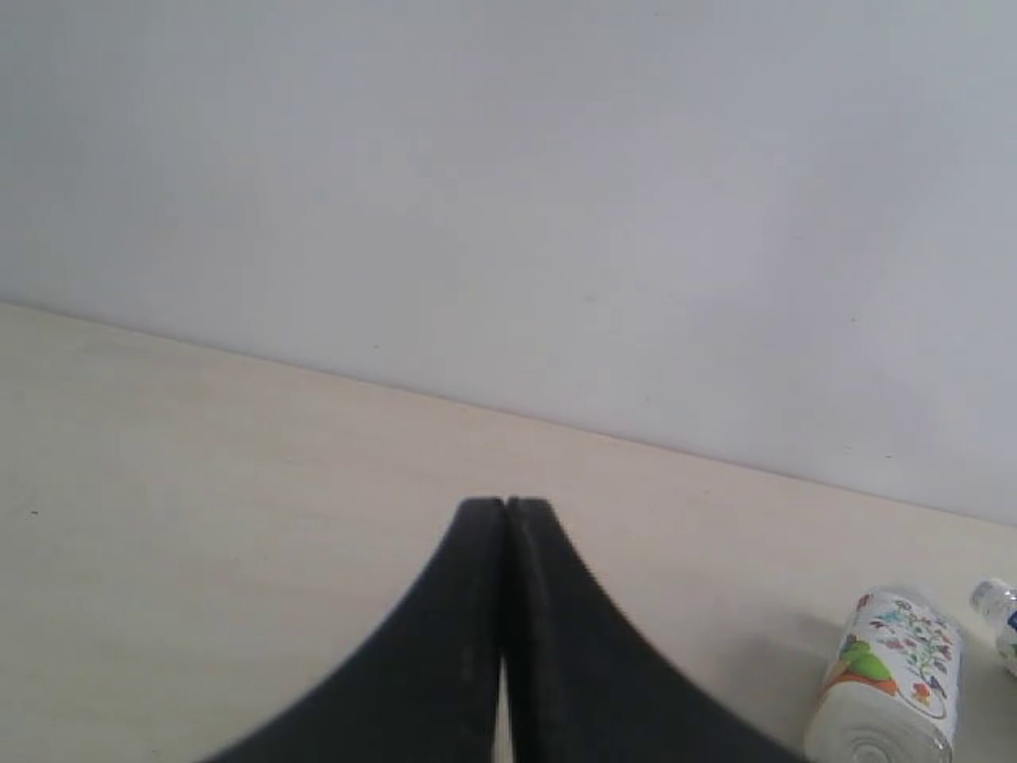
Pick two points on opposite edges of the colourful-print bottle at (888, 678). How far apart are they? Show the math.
Actual span ≈ 7.1 cm
Opposite edges: (829, 672), (960, 686)
Apparent span = √((960 - 829)² + (686 - 672)²) = 132 px
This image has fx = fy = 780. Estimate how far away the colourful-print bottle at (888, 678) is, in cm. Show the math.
Depth = focal length × actual span / apparent span = 780 × 7.1 / 132 = 42.0 cm
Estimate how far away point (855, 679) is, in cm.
39.7
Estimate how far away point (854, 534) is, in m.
0.672
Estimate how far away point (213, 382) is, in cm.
61.7
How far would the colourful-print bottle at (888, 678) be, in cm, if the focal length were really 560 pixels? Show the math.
Depth = focal length × actual span / apparent span = 560 × 7.1 / 132 = 30.1 cm
